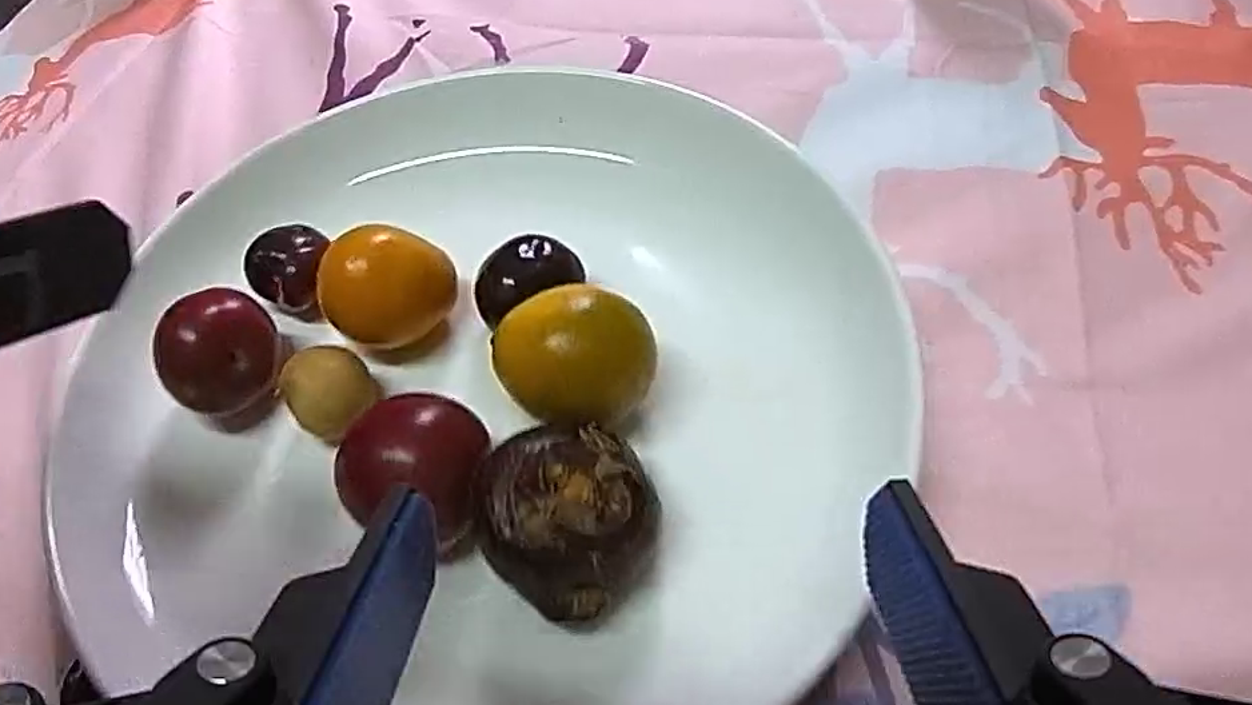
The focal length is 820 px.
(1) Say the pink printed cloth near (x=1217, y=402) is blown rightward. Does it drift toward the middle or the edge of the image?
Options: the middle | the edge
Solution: the edge
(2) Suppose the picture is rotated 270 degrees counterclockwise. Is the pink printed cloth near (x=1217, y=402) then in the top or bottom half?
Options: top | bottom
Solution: bottom
